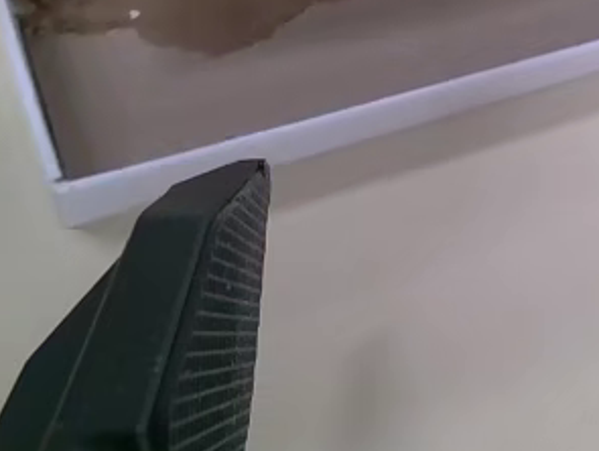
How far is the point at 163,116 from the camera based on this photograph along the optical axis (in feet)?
0.53

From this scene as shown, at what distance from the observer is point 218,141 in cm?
15.8

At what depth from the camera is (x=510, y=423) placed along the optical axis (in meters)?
0.15

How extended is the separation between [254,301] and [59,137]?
0.262 feet

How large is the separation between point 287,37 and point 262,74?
1.0 cm

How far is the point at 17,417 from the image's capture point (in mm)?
66

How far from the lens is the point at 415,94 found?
0.522 feet

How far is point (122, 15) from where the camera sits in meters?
0.16

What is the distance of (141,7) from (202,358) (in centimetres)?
11.2

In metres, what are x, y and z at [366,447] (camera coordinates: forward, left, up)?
(0.146, -0.012, -0.039)

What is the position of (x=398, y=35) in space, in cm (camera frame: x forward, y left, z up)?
(17.5, -2.2, 4.2)

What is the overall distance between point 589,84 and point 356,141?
0.06 m

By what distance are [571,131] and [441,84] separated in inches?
1.40

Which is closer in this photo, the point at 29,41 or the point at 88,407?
the point at 88,407

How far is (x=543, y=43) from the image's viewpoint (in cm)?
18.0

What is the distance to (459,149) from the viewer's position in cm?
16.8

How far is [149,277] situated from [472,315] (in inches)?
3.86

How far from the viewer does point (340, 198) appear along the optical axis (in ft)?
0.53

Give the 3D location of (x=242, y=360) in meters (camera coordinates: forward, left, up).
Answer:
(0.084, 0.006, -0.013)
